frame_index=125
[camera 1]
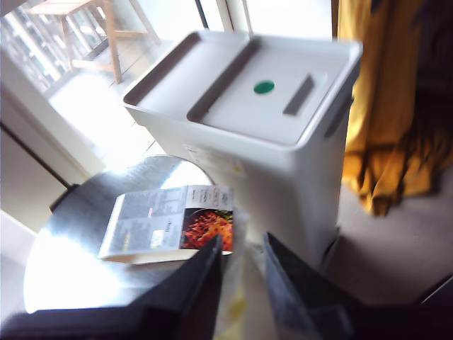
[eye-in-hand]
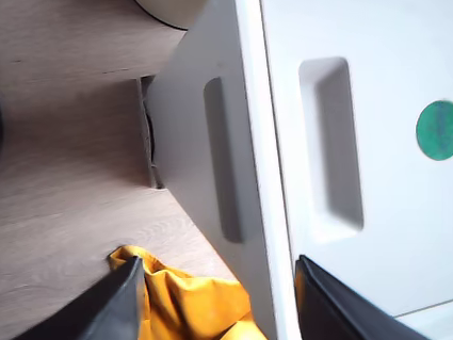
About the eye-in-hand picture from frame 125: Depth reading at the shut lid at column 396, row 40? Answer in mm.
291
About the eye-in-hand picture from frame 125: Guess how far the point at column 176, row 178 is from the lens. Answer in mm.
622
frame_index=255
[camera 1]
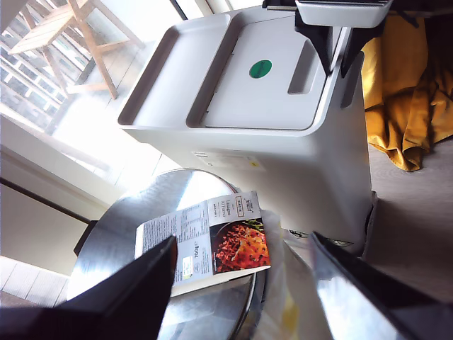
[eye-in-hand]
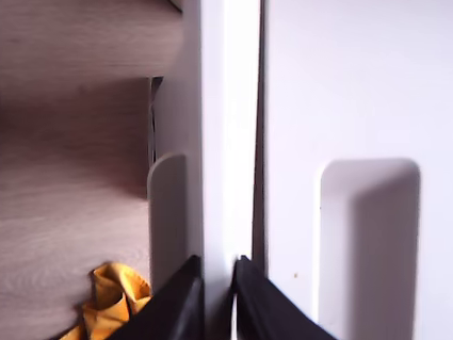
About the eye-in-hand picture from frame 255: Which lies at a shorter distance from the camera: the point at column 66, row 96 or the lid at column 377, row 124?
lid at column 377, row 124
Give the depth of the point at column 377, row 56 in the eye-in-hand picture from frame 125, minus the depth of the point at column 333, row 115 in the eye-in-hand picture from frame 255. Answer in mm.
126
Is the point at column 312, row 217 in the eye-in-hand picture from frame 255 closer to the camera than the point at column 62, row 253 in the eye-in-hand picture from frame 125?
Yes
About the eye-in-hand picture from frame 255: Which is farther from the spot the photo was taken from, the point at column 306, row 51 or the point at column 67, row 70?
point at column 67, row 70
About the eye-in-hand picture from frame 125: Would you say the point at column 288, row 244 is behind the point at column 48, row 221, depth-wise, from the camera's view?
No
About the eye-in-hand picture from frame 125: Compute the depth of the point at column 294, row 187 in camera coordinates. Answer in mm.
277
